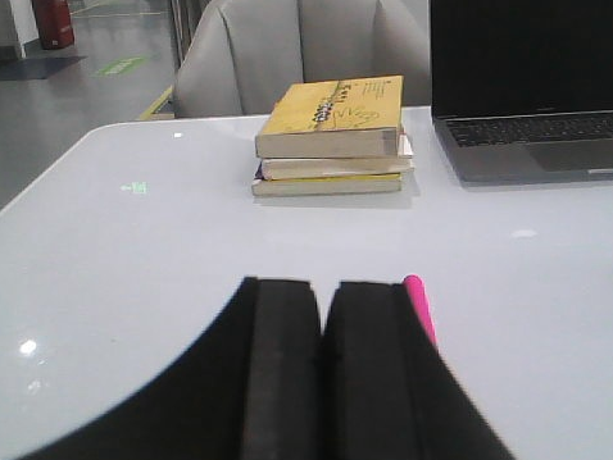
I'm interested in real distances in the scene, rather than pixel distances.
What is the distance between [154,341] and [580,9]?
0.654 metres

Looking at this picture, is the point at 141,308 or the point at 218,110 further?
the point at 218,110

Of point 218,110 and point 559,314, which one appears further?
point 218,110

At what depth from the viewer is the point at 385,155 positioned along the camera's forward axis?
0.623 m

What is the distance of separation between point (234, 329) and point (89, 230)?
542mm

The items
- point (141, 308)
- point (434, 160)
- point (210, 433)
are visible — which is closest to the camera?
point (210, 433)

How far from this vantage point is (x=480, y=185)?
636mm

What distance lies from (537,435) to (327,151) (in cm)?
35.7

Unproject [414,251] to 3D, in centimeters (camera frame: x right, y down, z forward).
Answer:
(9.0, 1.8, 52.5)

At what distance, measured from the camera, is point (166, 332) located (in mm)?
449

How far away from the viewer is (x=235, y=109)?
1129mm

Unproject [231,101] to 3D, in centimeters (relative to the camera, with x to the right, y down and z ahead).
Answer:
(-13.5, -23.1, 112.2)

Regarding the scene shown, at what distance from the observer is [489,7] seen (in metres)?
0.767

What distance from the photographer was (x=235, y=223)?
59.6 cm

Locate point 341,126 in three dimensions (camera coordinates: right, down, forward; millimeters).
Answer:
(35, -105, 626)

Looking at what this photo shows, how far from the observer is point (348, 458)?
73 mm

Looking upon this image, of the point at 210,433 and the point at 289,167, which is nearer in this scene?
the point at 210,433

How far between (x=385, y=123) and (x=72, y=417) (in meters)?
0.384

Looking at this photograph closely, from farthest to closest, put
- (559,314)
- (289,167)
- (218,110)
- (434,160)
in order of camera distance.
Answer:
(218,110) > (434,160) > (289,167) > (559,314)

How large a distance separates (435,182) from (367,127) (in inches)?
3.85

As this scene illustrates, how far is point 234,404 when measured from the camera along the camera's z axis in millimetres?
82

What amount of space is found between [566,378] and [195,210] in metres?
0.380

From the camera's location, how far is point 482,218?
57.0 centimetres
